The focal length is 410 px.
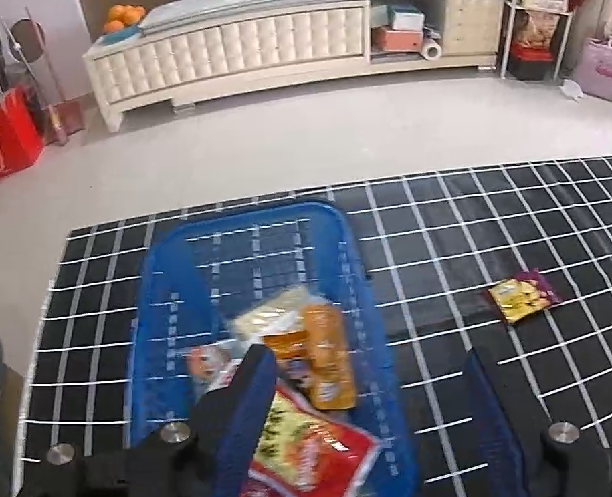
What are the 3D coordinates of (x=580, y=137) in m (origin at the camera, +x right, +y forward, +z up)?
(1.005, 1.232, 0.420)

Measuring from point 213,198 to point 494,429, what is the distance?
119.3 cm

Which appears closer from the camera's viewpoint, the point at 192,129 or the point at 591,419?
the point at 591,419

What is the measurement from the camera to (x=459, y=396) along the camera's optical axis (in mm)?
338

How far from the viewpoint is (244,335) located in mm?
329

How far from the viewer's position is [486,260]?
431mm

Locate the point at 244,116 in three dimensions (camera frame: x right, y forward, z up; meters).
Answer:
(-0.242, 1.489, 0.495)

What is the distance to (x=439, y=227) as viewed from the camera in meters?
0.471

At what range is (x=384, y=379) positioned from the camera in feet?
0.779

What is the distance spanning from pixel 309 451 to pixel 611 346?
0.328 metres

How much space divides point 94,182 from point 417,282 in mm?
1336

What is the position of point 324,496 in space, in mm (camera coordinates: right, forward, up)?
(7, 242, -168)

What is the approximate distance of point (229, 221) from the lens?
347 mm

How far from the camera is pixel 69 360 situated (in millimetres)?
411

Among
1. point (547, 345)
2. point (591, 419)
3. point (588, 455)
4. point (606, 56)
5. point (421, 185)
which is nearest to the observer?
point (588, 455)

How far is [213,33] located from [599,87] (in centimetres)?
162.5

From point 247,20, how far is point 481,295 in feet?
4.350

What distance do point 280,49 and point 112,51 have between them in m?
0.655

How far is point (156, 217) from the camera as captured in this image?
1.783 ft

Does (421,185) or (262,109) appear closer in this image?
(421,185)

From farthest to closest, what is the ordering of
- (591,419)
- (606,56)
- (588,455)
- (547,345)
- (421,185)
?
(606,56) > (421,185) > (547,345) > (591,419) > (588,455)

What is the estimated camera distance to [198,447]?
0.276 feet
